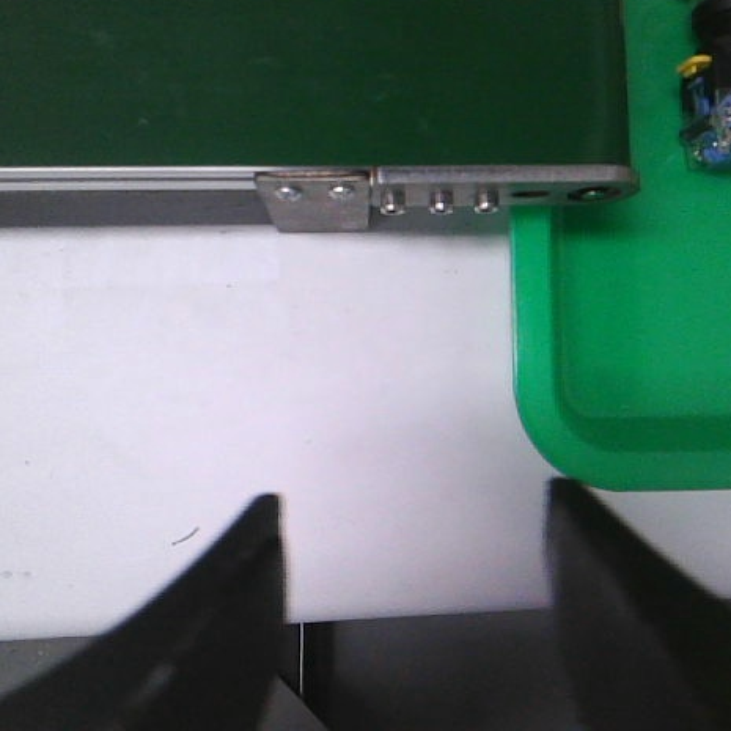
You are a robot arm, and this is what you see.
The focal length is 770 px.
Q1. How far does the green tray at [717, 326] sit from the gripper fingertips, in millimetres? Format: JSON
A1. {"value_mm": 221}

